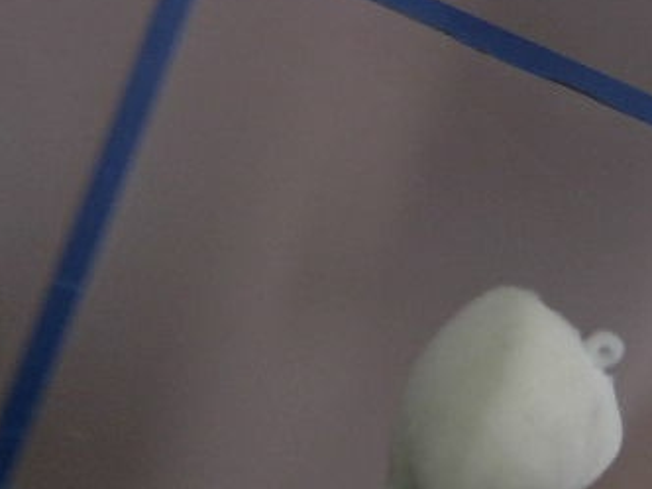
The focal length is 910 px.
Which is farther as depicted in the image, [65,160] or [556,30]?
[556,30]

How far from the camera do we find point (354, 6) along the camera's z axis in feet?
0.925

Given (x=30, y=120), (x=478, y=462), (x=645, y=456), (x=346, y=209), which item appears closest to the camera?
(x=478, y=462)

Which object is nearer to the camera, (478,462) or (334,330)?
(478,462)

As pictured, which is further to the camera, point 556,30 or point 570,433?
point 556,30

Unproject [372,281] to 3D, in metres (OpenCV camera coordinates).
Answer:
(0.015, 0.012, 0.296)

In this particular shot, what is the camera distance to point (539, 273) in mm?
307

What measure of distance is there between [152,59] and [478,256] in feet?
0.398

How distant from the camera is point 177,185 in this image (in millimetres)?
280

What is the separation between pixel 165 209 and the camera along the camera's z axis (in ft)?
0.919

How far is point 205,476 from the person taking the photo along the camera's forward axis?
295 mm

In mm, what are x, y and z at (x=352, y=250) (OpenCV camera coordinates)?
(9, 2, 294)

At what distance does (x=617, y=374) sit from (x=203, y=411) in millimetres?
145

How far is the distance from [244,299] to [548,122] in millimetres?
116

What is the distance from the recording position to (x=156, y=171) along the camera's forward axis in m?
0.278

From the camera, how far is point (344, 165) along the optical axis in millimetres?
289

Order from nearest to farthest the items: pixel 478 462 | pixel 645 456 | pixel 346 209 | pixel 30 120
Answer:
pixel 478 462 < pixel 30 120 < pixel 346 209 < pixel 645 456

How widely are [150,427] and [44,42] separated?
0.119m

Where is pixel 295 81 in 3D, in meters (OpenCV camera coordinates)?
(-0.009, -0.051, 0.282)

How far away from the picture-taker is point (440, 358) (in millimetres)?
157

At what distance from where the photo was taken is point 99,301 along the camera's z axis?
280 millimetres

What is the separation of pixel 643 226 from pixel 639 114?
4.0 cm

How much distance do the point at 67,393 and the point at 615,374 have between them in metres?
0.183
